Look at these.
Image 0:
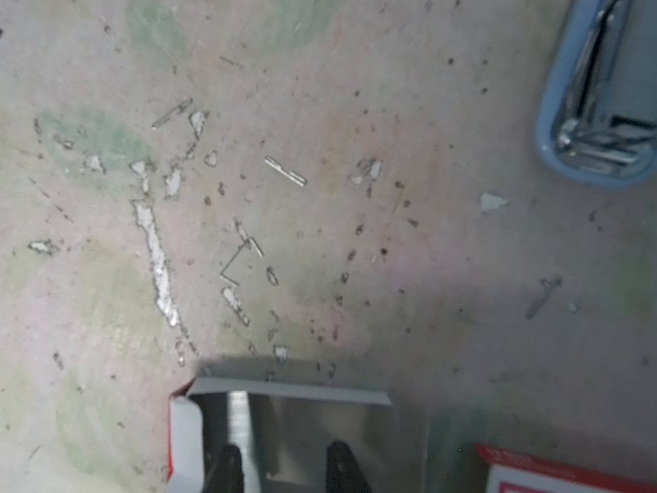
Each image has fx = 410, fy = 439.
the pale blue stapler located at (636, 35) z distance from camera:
0.09 m
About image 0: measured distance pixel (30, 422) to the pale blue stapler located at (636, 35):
0.17 m
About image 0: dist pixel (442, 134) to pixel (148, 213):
0.08 m
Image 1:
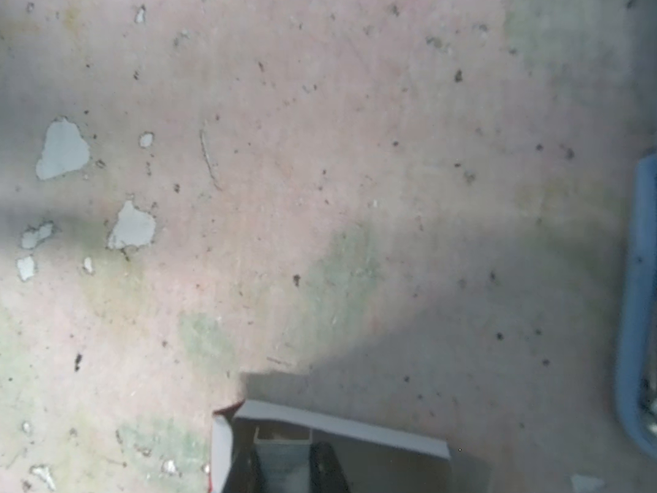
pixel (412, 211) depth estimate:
0.11 m
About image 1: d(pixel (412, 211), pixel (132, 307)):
0.08 m
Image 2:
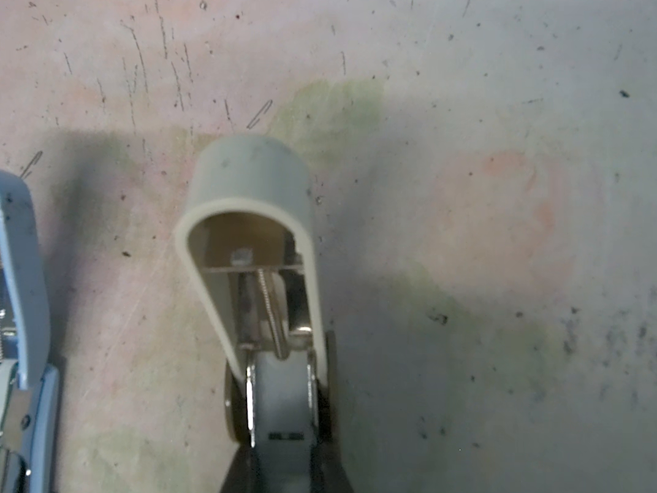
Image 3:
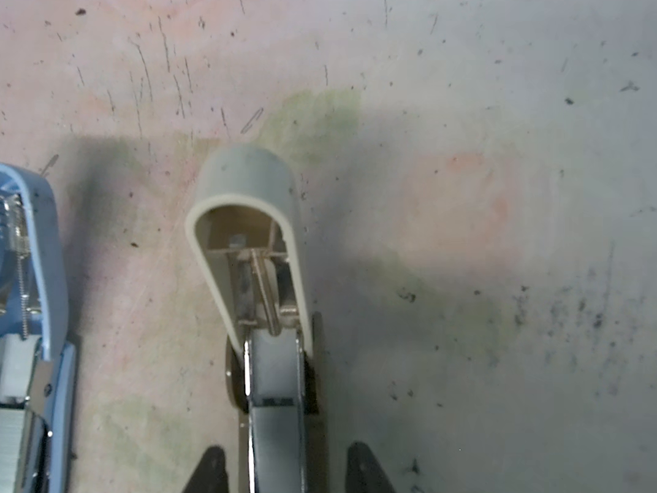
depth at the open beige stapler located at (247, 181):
0.08 m
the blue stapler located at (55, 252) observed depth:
0.13 m
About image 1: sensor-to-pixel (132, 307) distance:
0.12 m
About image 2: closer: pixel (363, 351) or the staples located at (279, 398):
The staples located at (279, 398)
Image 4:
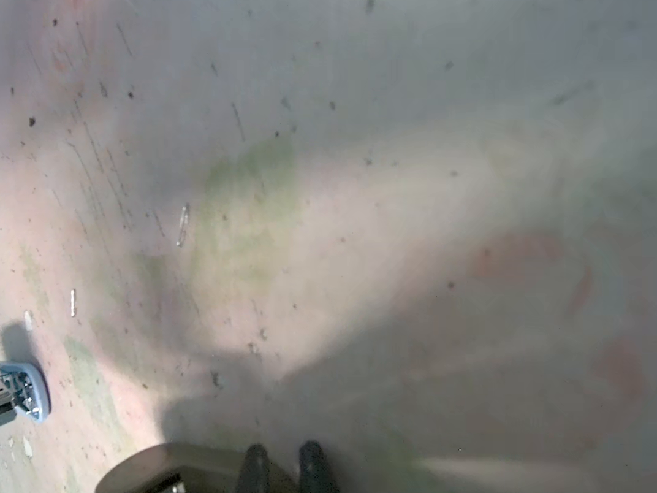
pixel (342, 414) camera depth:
0.09 m
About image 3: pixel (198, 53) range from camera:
0.16 m
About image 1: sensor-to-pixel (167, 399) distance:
0.12 m
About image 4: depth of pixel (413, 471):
0.08 m
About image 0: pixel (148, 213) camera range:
0.11 m
